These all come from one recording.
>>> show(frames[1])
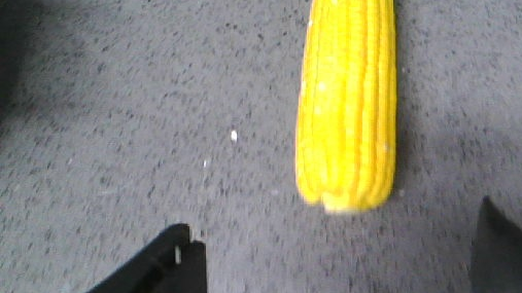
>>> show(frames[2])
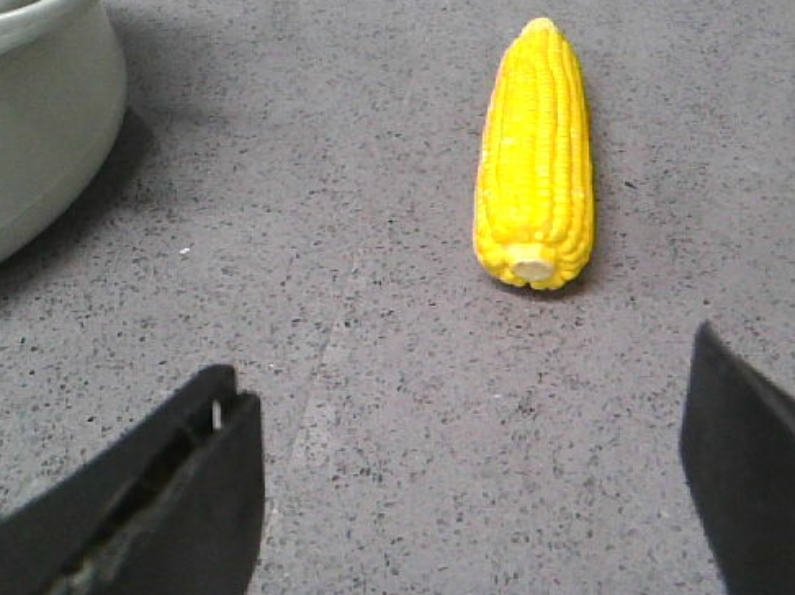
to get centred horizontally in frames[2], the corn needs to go left.
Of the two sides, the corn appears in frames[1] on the right.
